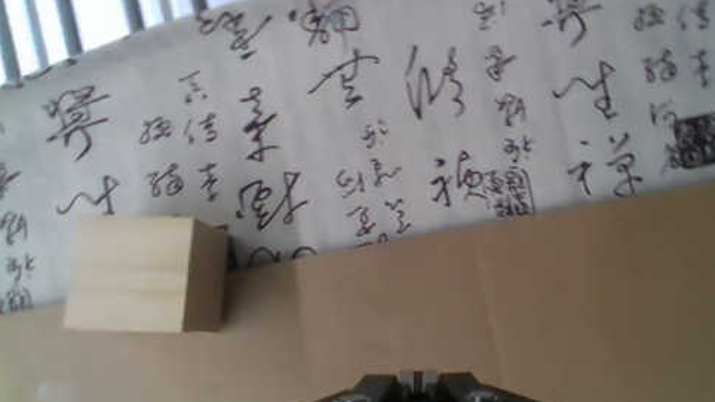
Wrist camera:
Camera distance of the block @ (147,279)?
34 centimeters
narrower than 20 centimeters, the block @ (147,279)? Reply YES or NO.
YES
